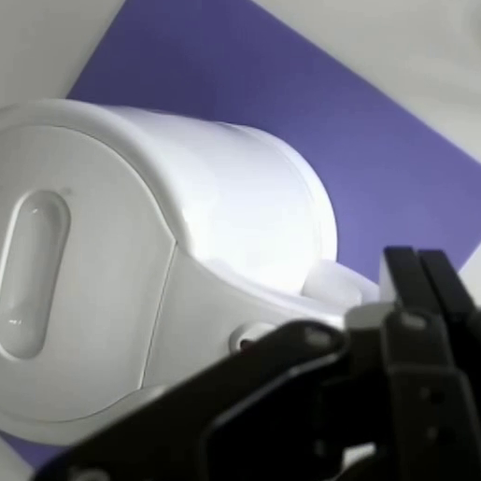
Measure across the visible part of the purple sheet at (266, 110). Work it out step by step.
Physical size ≈ 26.1 cm
Opposite edges: (115, 17), (480, 241)
Size in the image = sqrt((480 - 115)^2 + (241 - 17)^2) = 428 px
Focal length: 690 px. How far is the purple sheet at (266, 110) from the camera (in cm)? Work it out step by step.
Distance from the camera = focal length * physical size / size in the image = 690 * 26.1 / 428 = 42.1 cm
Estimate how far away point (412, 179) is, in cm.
38.2
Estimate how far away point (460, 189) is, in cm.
37.6
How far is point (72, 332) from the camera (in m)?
0.235
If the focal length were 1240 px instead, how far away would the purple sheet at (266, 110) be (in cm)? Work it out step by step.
Distance from the camera = focal length * physical size / size in the image = 1240 * 26.1 / 428 = 75.6 cm
